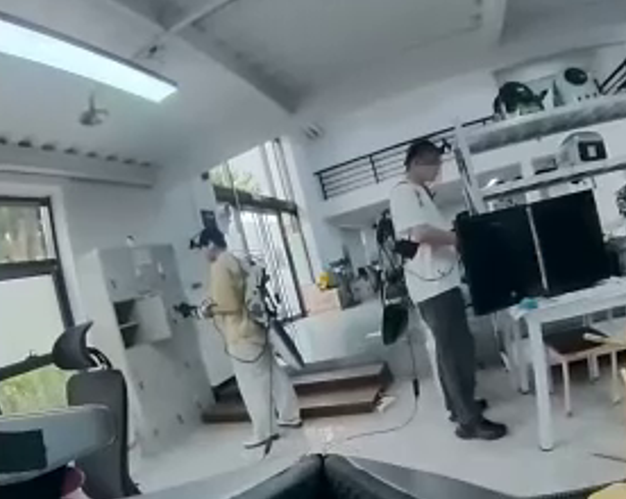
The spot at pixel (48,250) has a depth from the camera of 2755mm.
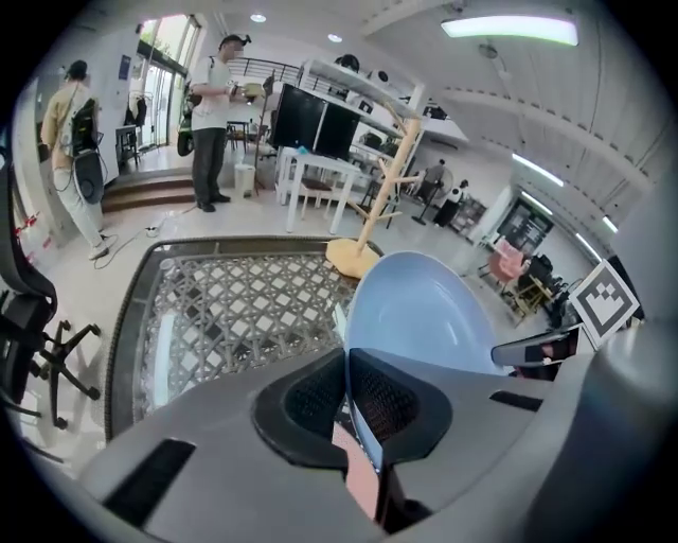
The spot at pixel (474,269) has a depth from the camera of 2682mm.
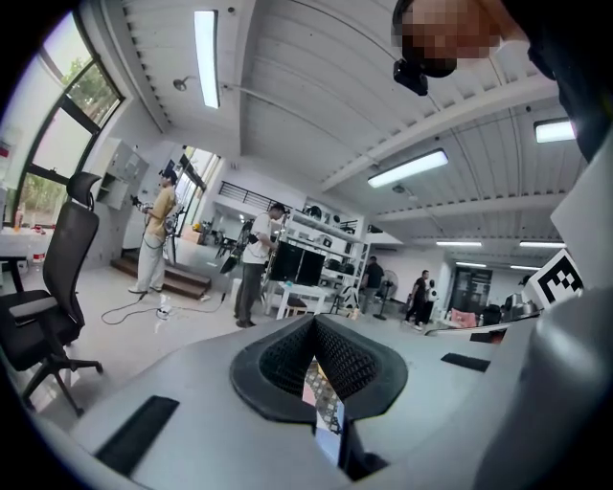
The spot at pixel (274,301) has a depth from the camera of 2479mm.
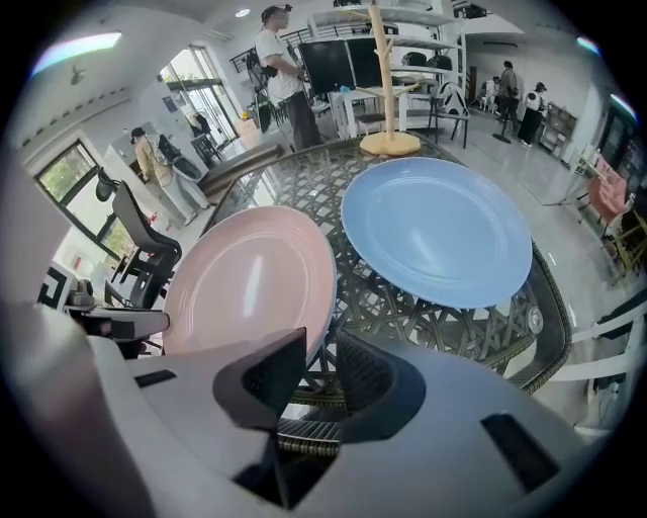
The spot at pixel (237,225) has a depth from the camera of 194mm.
